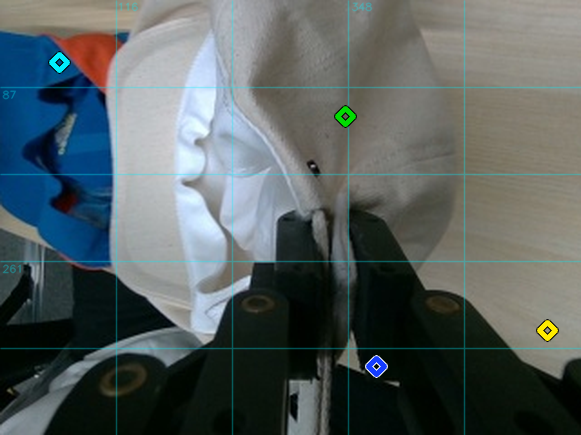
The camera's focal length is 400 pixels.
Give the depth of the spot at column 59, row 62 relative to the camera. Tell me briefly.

It's roughly 11.1 inches from the lens.

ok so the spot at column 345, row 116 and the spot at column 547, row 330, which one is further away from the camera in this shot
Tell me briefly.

The spot at column 547, row 330 lies farther out.

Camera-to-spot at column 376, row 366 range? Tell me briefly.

Roughly 3.1 inches from the viewpoint.

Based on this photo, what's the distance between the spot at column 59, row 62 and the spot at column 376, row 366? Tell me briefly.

12.2 inches or so.

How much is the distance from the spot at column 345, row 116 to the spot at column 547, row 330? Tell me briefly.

Around 7.7 inches, point to point.

